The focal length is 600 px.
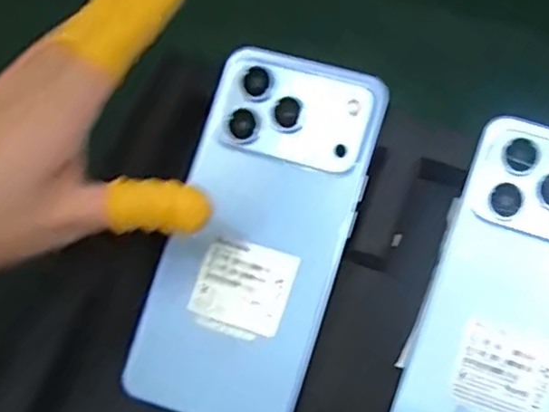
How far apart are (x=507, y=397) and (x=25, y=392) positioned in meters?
0.197

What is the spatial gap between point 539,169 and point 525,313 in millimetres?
61

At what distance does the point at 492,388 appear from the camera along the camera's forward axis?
0.229 metres

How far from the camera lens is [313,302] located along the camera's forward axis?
25.8 cm

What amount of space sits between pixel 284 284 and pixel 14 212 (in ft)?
0.339

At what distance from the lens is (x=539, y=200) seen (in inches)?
9.32

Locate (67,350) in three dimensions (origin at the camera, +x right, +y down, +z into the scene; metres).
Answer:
(-0.088, 0.065, 0.283)

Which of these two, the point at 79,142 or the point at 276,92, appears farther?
the point at 276,92

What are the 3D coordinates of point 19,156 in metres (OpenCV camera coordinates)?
(-0.088, -0.017, 0.237)

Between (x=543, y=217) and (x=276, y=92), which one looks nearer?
(x=543, y=217)

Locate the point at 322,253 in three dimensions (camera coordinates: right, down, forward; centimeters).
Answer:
(2.2, 2.1, 26.1)

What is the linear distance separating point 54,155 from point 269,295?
0.098 m

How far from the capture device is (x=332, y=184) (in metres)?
0.266

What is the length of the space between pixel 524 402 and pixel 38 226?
19.8cm

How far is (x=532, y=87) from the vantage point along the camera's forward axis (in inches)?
17.99

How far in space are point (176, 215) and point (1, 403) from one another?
10.7cm

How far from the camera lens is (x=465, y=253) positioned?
242mm

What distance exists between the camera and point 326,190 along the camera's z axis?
26.6cm

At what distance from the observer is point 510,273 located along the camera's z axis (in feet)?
0.772

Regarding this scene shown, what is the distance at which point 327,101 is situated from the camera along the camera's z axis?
27.2 centimetres
